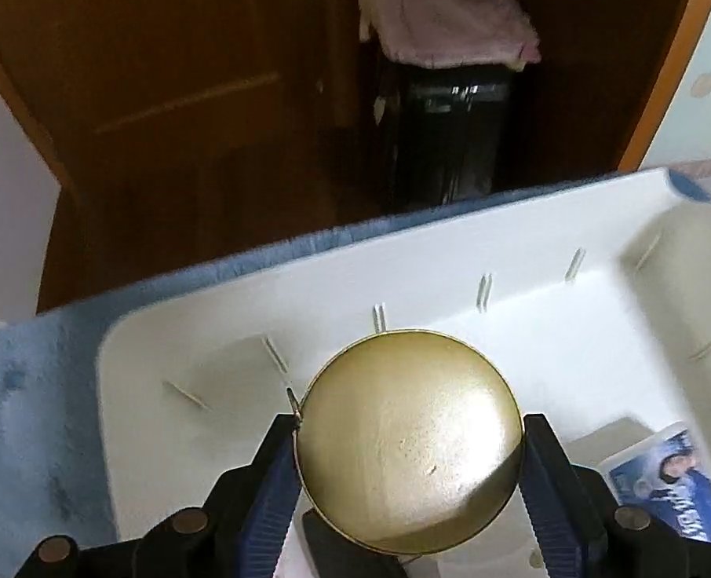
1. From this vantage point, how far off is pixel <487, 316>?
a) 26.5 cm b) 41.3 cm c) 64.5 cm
a
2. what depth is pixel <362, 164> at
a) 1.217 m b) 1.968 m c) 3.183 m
a
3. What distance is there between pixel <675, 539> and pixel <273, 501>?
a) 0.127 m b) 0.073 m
b
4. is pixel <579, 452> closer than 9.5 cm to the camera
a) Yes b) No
b
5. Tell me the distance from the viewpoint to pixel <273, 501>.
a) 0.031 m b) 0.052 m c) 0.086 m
c
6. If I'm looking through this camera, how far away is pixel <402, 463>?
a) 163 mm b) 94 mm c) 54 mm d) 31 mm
b
